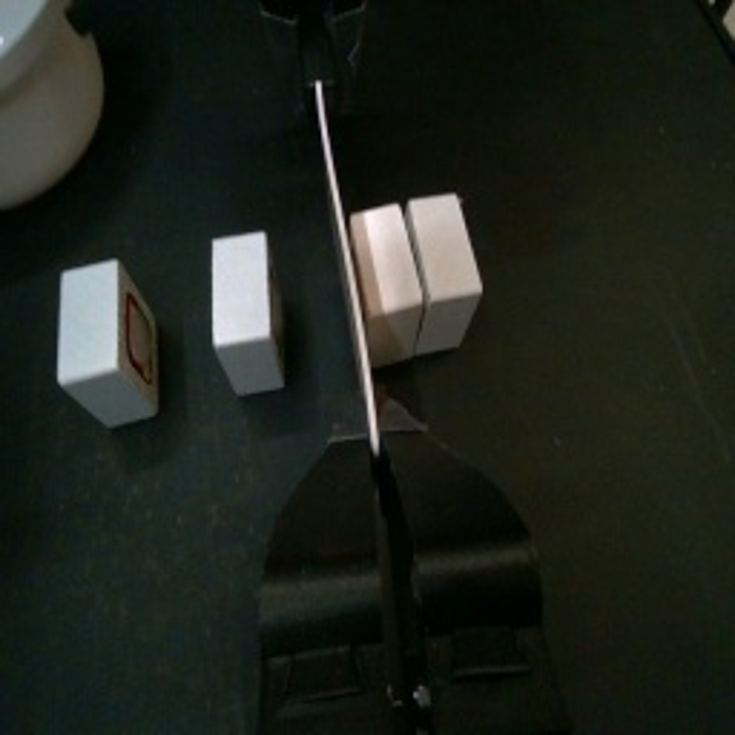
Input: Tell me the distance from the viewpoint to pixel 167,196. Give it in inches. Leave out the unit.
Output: 7.8
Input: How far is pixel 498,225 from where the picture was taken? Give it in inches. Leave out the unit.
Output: 7.7
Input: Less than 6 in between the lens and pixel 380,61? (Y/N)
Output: N.
